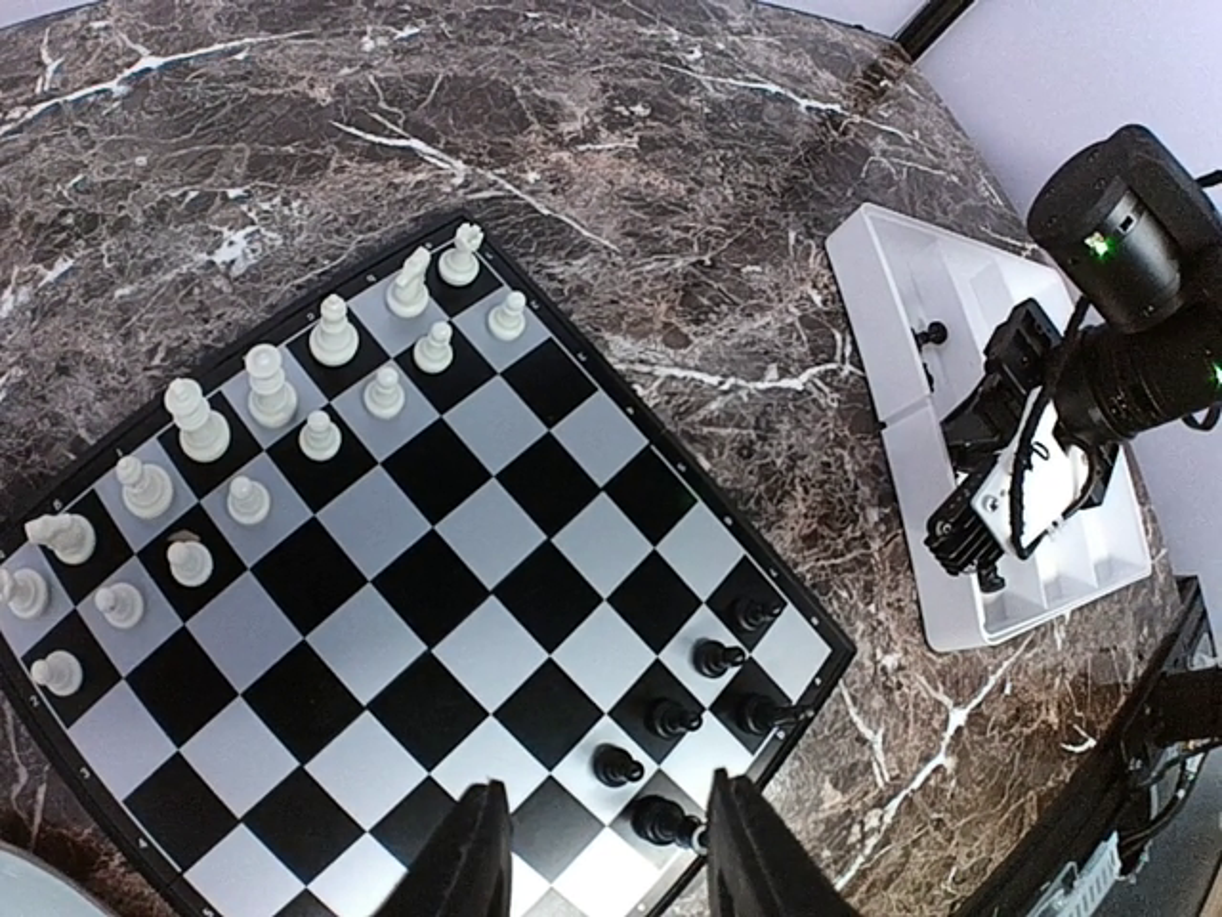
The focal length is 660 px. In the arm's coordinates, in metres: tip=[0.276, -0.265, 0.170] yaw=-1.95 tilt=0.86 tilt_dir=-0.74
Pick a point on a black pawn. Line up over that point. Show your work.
Black pawn: at (617, 768)
Going straight down, the gripper lands at: (459, 748)
Offset right in the image: about 0.058 m
Offset up in the image: about -0.009 m
Image right, in the arm's axes = (cos(yaw), sin(yaw)) = (cos(-1.95), sin(-1.95)) = (-0.370, -0.929)
Image up, in the arm's axes = (-sin(yaw), cos(yaw)) = (0.929, -0.370)
Move = offset right * image right + offset up * image up = 0.058 * (-0.370, -0.929) + (-0.009) * (0.929, -0.370) = (-0.030, -0.051) m
Goal = tip + move = (0.276, -0.265) + (-0.030, -0.051) = (0.246, -0.316) m
Distance to move = sqrt((-0.030)^2 + (-0.051)^2) = 0.059 m
Lined up to begin with (within 0.02 m)? 0.059 >= 0.02, so no
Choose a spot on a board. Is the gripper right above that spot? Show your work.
Board: at (464, 600)
Going straight down, the gripper lands at: (459, 748)
Offset right in the image: about 0.001 m
Offset up in the image: about 0.054 m
Image right, in the arm's axes = (cos(yaw), sin(yaw)) = (cos(-1.95), sin(-1.95)) = (-0.370, -0.929)
Image up, in the arm's axes = (-sin(yaw), cos(yaw)) = (0.929, -0.370)
Move = offset right * image right + offset up * image up = 0.001 * (-0.370, -0.929) + 0.054 * (0.929, -0.370) = (0.050, -0.021) m
Goal = tip + move = (0.276, -0.265) + (0.050, -0.021) = (0.326, -0.286) m
Distance to move = sqrt(0.050^2 + (-0.021)^2) = 0.054 m
Lined up (within 0.02 m)? 0.054 >= 0.02, so no
